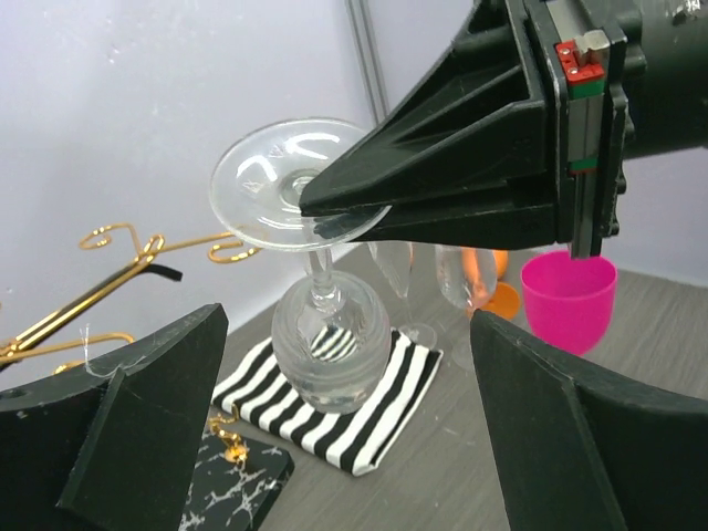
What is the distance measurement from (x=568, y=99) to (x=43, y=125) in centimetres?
65.3

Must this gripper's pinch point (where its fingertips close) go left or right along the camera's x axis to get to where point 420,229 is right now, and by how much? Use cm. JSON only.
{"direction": "right", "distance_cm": 2.4}

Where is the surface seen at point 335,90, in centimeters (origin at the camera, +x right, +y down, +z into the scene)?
(-3.6, -34.4, 83.9)

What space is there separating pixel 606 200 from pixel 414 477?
40.2cm

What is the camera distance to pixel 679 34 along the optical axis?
0.388 feet

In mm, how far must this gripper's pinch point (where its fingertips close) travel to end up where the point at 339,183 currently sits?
45

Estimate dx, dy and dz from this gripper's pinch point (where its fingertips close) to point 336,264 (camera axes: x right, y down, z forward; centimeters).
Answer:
(-3.3, -2.2, 73.2)

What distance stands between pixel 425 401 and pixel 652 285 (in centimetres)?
36.1

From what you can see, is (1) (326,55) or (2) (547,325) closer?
(2) (547,325)

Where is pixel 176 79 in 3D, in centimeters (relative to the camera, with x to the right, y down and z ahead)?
(-26.6, -28.2, 64.4)

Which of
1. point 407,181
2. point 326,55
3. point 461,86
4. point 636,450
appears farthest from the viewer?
point 326,55

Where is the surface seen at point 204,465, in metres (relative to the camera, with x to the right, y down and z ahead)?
(-0.178, 0.234, 0.509)

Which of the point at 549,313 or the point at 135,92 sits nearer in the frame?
the point at 549,313

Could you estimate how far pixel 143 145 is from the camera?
636mm

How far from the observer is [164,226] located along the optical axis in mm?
683

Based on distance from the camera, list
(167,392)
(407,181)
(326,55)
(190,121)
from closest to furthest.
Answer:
1. (167,392)
2. (407,181)
3. (190,121)
4. (326,55)

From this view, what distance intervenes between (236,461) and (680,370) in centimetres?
51.3

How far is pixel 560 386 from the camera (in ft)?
0.287

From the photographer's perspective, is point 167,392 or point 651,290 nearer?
point 167,392

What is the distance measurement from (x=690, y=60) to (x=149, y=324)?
739mm

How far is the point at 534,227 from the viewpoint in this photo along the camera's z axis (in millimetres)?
137

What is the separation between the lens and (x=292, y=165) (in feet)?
0.524

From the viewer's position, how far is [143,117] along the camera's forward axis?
0.628m

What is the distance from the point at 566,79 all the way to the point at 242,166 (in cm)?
10.7

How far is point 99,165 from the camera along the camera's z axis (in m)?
0.604

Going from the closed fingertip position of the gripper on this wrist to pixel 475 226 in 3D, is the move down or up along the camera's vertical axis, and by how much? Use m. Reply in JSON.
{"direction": "up", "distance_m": 0.030}

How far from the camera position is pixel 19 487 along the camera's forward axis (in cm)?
6.1
